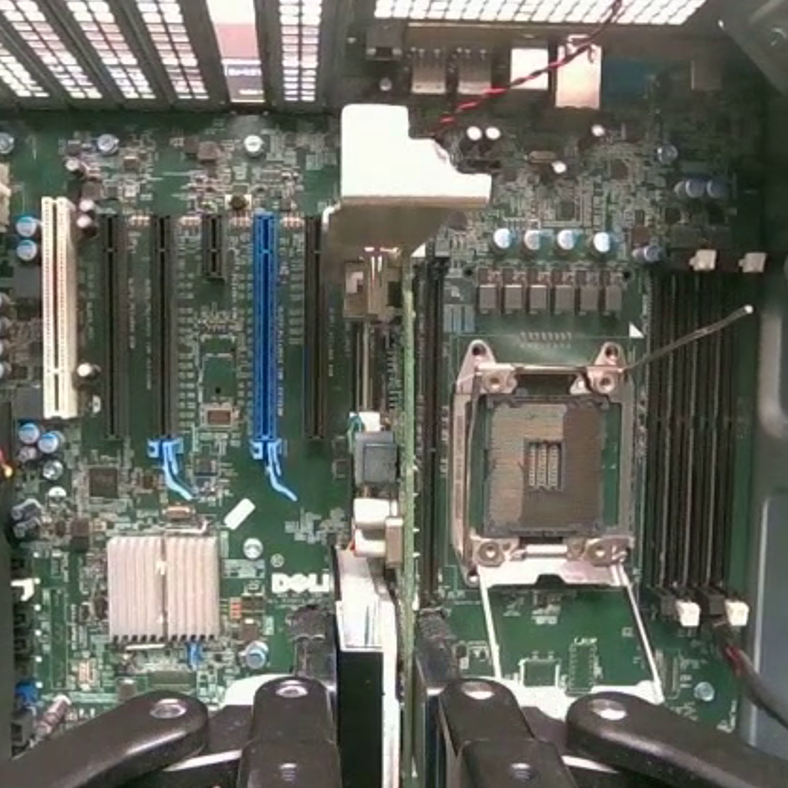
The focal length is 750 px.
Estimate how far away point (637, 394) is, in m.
0.311
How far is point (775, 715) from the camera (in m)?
0.271
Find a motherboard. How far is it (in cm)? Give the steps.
Location: (205, 371)
Edge pixels: (14, 410), (751, 394)
Span in the image = sqrt((751 - 14)^2 + (410 - 394)^2) = 737 px
True span: about 30.6 cm
Distance = focal length * true span / span in the image = 750 * 30.6 / 737 = 31.1 cm
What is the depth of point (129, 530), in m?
0.306
